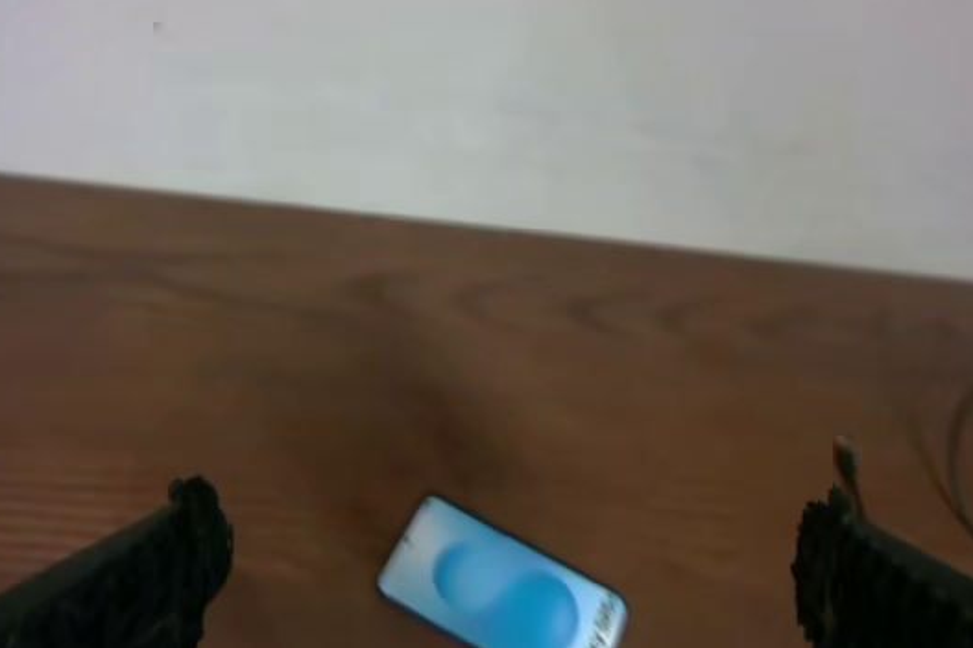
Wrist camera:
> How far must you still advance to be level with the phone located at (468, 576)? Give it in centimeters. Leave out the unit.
21.4
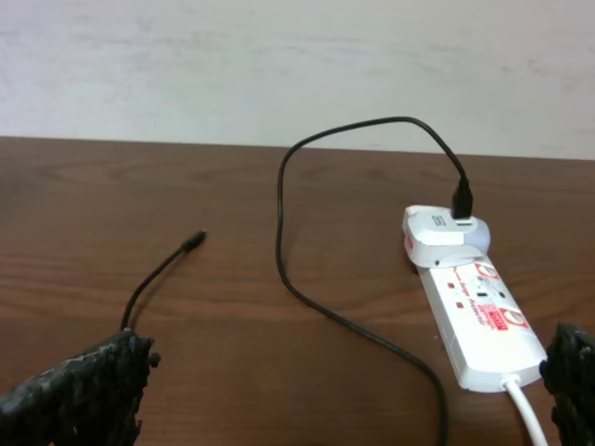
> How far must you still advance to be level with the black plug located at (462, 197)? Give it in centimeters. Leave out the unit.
24.7
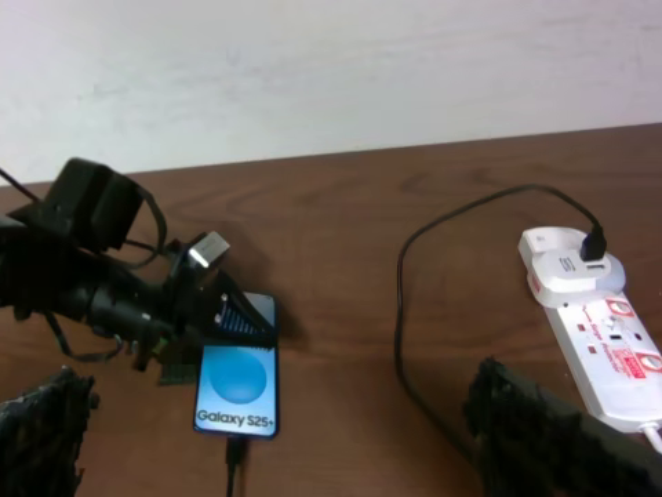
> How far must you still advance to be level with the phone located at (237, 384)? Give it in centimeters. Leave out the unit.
24.5
